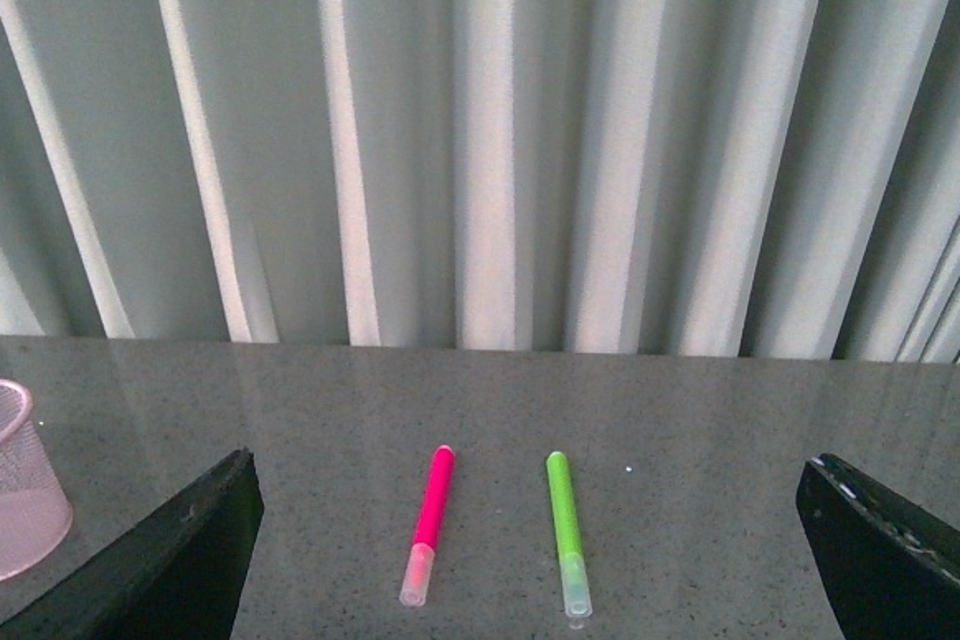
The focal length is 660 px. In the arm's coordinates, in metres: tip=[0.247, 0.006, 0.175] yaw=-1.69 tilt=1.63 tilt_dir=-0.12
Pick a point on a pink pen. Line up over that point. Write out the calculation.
Pink pen: at (424, 543)
Where the gripper would land: below the image
Gap right in the image: about -0.041 m
Gap up in the image: about 0.232 m
Image right, in the arm's axes = (cos(yaw), sin(yaw)) = (cos(-1.69), sin(-1.69)) = (-0.119, -0.993)
Image up, in the arm's axes = (-sin(yaw), cos(yaw)) = (0.993, -0.119)
Move = gap right * image right + gap up * image up = -0.041 * (-0.119, -0.993) + 0.232 * (0.993, -0.119) = (0.235, 0.013) m
Target = tip + move = (0.247, 0.006) + (0.235, 0.013) = (0.482, 0.019) m
Distance to move = sqrt(0.235^2 + 0.013^2) = 0.235 m
Lined up before moving (within 0.02 m)? 0.235 >= 0.02, so no
